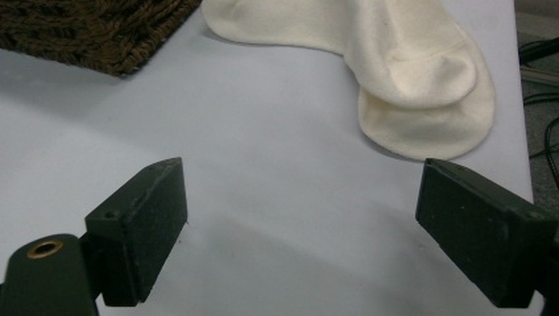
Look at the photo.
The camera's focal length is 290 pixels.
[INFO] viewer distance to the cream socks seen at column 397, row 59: 14 cm.
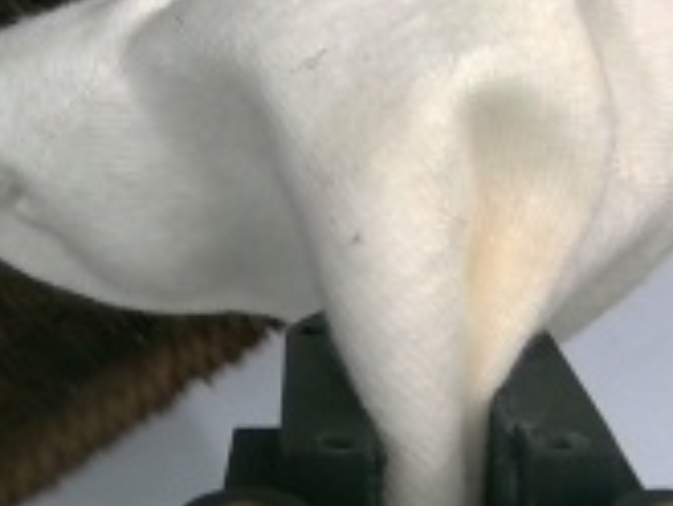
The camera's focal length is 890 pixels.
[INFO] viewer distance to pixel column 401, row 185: 9 cm.
